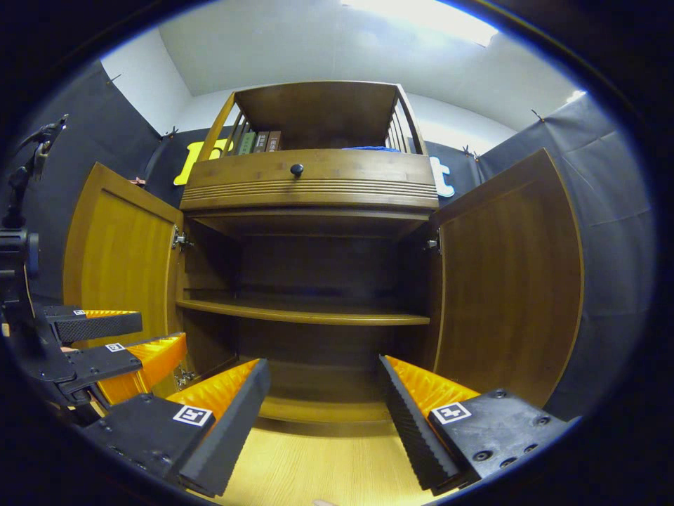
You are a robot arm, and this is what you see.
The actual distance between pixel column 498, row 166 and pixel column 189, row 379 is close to 170.1 centimetres.
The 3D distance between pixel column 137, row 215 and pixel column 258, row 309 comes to 32.6 centimetres.
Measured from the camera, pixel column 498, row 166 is 95.5 centimetres away.
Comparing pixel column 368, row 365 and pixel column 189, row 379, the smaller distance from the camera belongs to pixel column 189, row 379.
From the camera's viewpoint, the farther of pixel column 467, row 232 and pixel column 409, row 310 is pixel column 409, row 310.
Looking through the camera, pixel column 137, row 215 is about 27.7 centimetres away.
